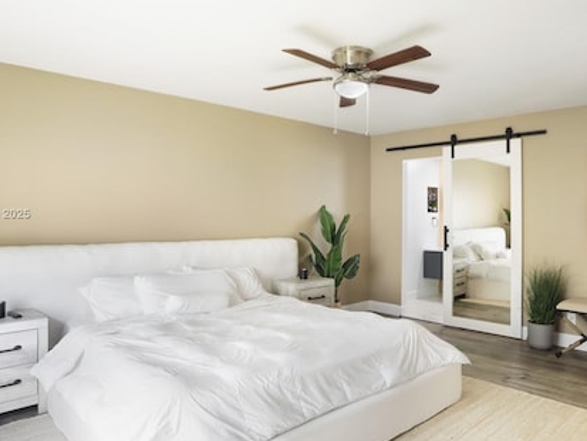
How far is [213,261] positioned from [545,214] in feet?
12.0

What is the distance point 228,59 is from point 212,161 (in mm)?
1541

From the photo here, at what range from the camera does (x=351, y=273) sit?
18.6 feet

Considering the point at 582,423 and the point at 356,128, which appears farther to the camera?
the point at 356,128

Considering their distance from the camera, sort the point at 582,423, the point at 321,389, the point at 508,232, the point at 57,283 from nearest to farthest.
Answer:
the point at 321,389 < the point at 582,423 < the point at 57,283 < the point at 508,232

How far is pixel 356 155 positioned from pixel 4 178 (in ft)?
14.0

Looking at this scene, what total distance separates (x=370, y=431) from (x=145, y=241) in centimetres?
271

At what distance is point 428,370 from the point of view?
3004mm

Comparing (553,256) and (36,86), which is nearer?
(36,86)

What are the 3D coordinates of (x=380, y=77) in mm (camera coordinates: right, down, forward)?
(611, -1003, 3094)

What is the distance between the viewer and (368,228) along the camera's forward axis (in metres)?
6.55

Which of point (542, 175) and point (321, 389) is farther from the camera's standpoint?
point (542, 175)

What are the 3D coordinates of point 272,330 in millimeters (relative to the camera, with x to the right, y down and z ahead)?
(-138, 727, 2953)

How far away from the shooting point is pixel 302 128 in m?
5.59

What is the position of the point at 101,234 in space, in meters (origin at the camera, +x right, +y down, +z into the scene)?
(-1.71, 0.12, 4.01)

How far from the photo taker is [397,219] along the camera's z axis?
6.24 m

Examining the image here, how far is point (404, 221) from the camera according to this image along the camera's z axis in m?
6.16

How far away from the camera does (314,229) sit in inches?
228

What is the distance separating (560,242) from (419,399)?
9.63 feet

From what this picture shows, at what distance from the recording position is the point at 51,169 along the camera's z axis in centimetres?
373

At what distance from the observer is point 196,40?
3.04m

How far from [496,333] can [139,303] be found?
160 inches

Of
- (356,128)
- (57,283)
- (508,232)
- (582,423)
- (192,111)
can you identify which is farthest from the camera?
(508,232)
